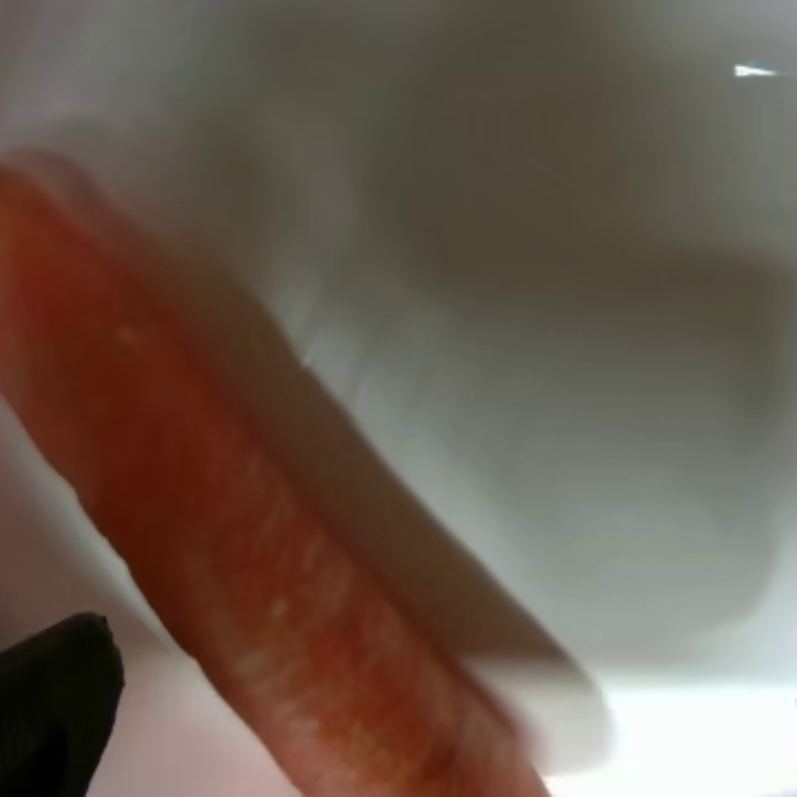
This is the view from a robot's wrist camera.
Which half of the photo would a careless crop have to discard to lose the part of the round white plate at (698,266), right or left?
right
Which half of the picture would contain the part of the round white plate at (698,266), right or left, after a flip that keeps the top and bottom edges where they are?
left
